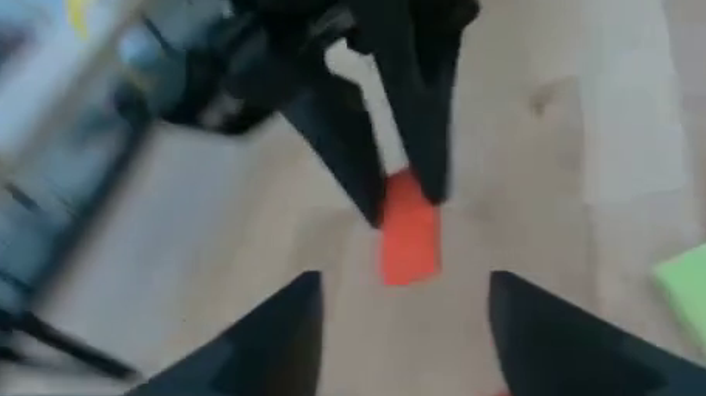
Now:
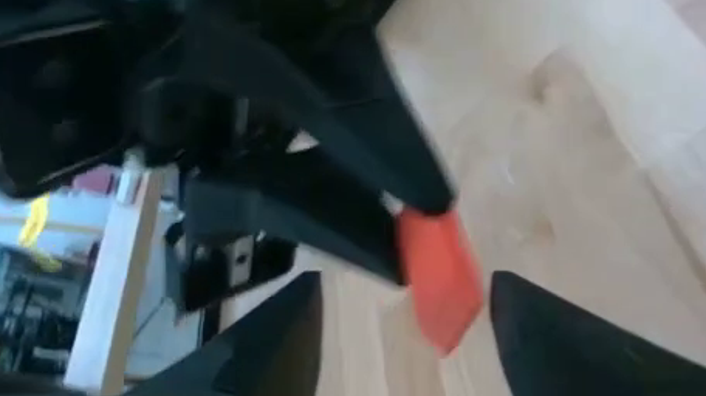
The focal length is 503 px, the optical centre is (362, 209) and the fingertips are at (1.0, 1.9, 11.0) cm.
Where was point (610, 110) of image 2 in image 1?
[587, 147]
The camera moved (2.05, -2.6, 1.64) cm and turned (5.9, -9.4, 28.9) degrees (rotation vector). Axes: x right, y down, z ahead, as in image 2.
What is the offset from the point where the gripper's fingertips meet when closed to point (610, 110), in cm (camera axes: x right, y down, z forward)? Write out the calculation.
In image 1: (587, 147)
Lens distortion: small
With the camera's turn undone = (587, 147) rotated by (-5.9, 9.4, -28.9) degrees = (634, 66)
Shift in y = 66 - 110 = -44 px
Pixels from centre = 66 - 209 = -143 px
Depth = (focal length * move down - pixels from centre * move ahead) / shift = (503 * (-2.6) - (-143) * 1.64) / (-44) = (-1307.8 - (-234.52)) / (-44) = -1073.28 / (-44) = 24.4 cm
Right of the camera = (x - centre x) * depth / focal length = (610 - 362) * 24.4 / 503 = 12.0 cm
Down from the camera = (y - centre y) * depth / focal length = (110 - 209) * 24.4 / 503 = -4.8 cm
From the fingertips = (right, down, depth) - fingertips = (12.0, -4.8, 24.4) - (1.0, 1.9, 11.0) = (11.0, -6.7, 13.4) cm
Is that point where the fingertips would close? no
